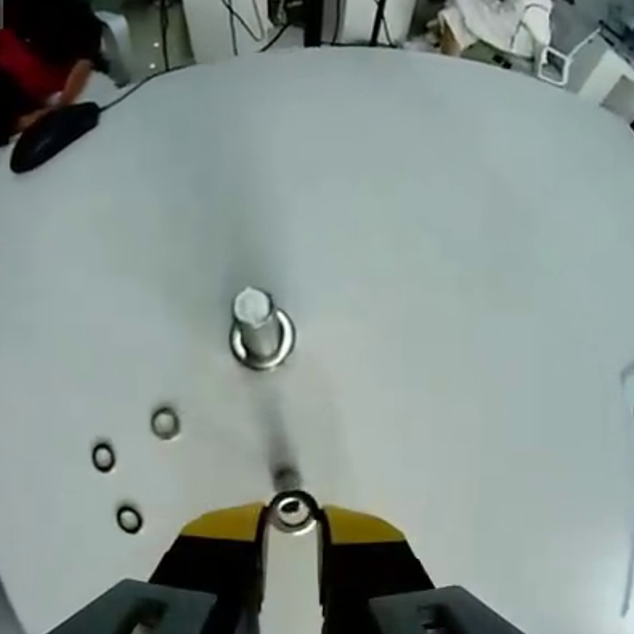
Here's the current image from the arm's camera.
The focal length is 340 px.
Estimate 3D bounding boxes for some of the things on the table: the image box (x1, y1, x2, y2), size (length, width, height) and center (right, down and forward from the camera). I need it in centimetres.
1. silver metal bolt: [231, 287, 295, 371], [3.3, 2.5, 6.8], [-2.7, 0.9, 16.2] cm

